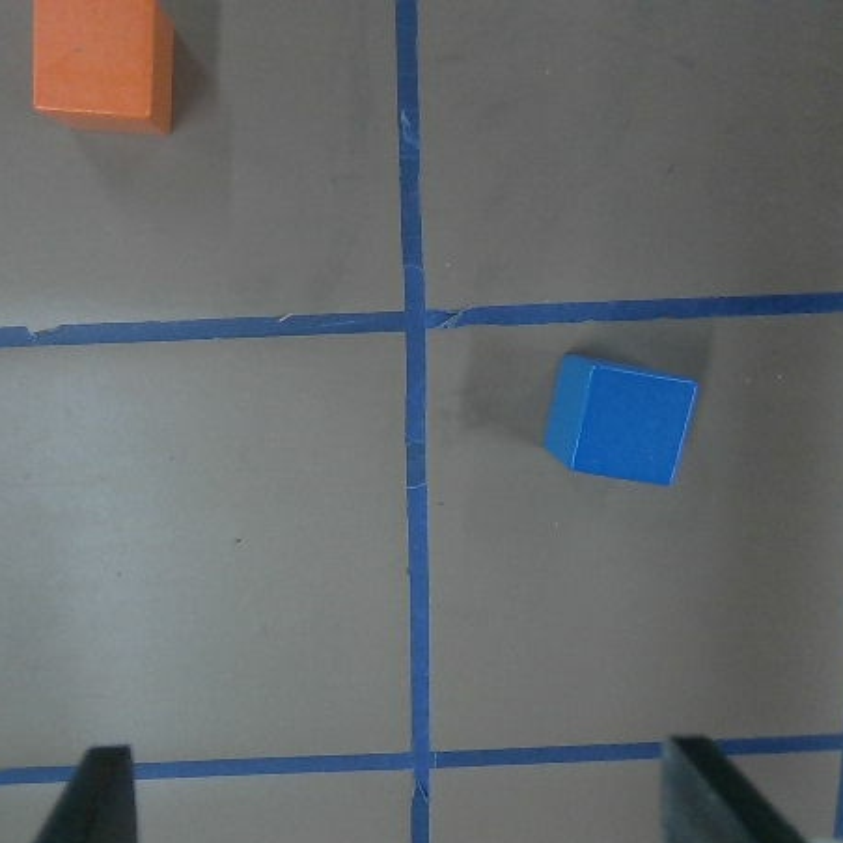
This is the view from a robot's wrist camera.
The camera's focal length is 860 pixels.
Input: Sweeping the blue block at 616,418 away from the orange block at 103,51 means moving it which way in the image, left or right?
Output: right
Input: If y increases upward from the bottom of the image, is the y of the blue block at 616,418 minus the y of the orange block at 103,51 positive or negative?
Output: negative
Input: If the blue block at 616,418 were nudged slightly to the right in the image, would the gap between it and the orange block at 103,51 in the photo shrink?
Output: no
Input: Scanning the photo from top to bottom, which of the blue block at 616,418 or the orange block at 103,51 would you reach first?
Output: the orange block
